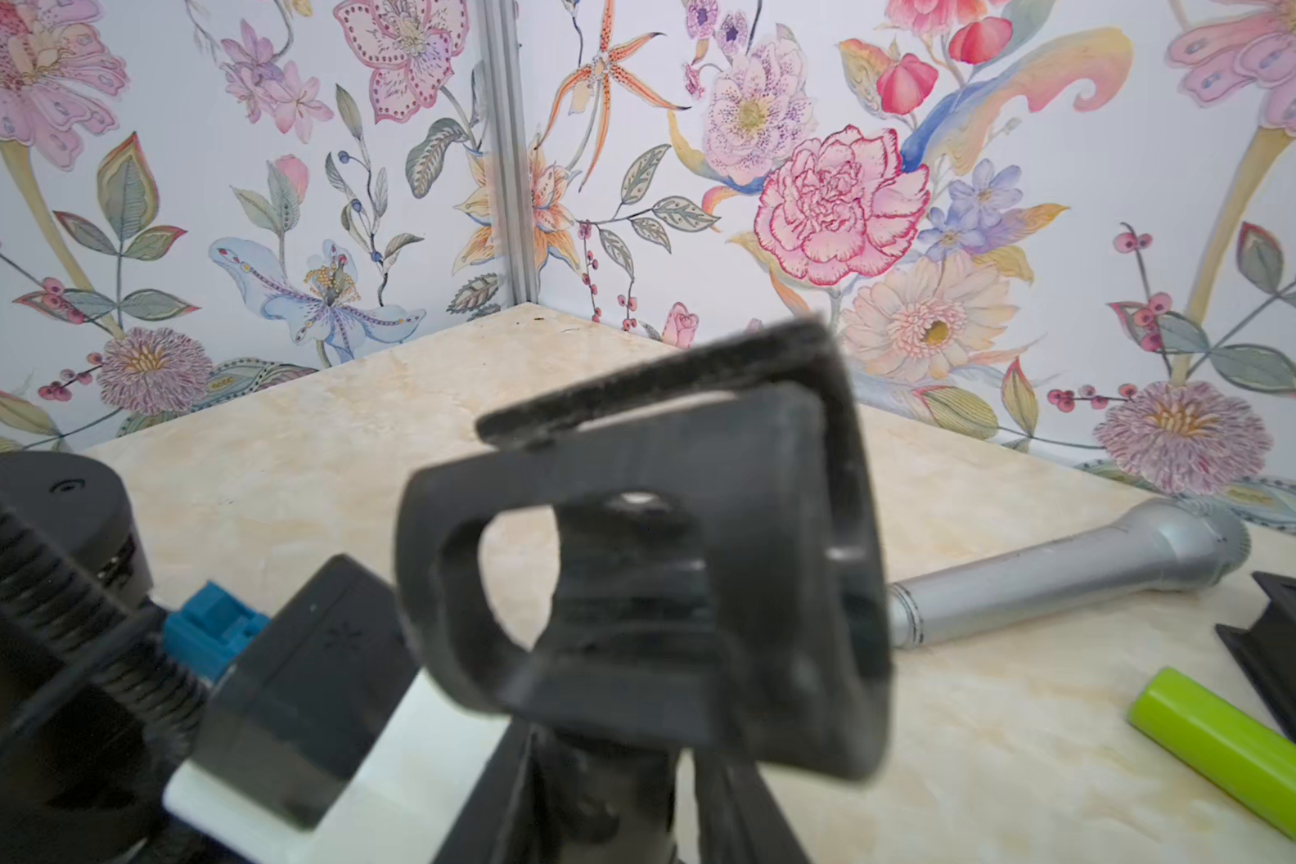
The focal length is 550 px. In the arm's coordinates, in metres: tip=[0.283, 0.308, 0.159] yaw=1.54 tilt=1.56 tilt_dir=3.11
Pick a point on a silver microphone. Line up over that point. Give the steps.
Silver microphone: pixel (1180, 542)
Going straight down, the gripper lands at: (623, 752)
Gap right in the picture ≈ 0.310 m
Gap up in the picture ≈ 0.190 m
Picture right, in the arm's axes = (cos(yaw), sin(yaw)) = (cos(1.54), sin(1.54)) = (0.031, 1.000)
Picture up, in the arm's axes = (-sin(yaw), cos(yaw)) = (-1.000, 0.031)
Move = gap right · picture right + gap up · picture up = 0.310 · (0.031, 1.000) + 0.190 · (-1.000, 0.031) = (-0.180, 0.316) m
Target = tip + move = (0.283, 0.308) + (-0.180, 0.316) = (0.103, 0.624) m
Distance to move = √((-0.180)² + 0.316²) = 0.364 m
Lined up before the move (within 0.02 m)? 0.364 ≥ 0.02, so no
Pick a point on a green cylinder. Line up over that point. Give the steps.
Green cylinder: pixel (1239, 753)
Going straight down, the gripper lands at: (623, 752)
Gap right in the picture ≈ 0.253 m
Gap up in the picture ≈ 0.088 m
Picture right, in the arm's axes = (cos(yaw), sin(yaw)) = (cos(1.54), sin(1.54)) = (0.031, 1.000)
Picture up, in the arm's axes = (-sin(yaw), cos(yaw)) = (-1.000, 0.031)
Move = gap right · picture right + gap up · picture up = 0.253 · (0.031, 1.000) + 0.088 · (-1.000, 0.031) = (-0.080, 0.256) m
Target = tip + move = (0.283, 0.308) + (-0.080, 0.256) = (0.203, 0.564) m
Distance to move = √((-0.080)² + 0.256²) = 0.268 m
Lined up before the move (within 0.02 m)? 0.268 ≥ 0.02, so no
